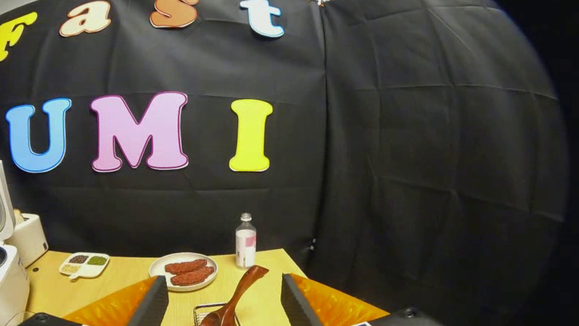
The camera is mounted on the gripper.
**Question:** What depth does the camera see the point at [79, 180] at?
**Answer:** It's roughly 57 cm from the lens.

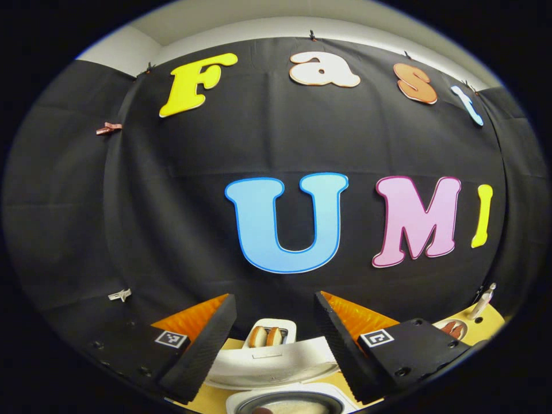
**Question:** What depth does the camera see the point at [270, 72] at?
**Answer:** It's roughly 45 cm from the lens.

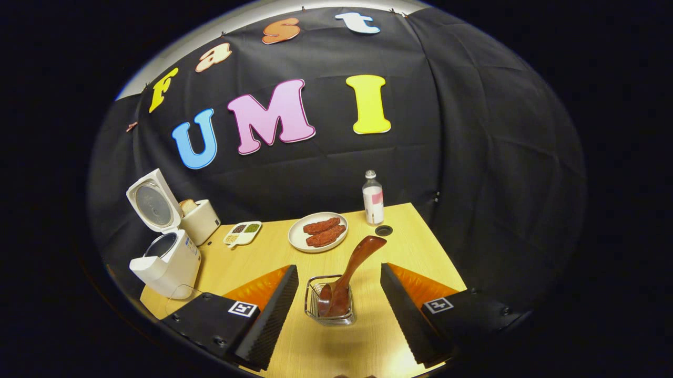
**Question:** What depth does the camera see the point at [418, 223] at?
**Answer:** It's roughly 49 cm from the lens.

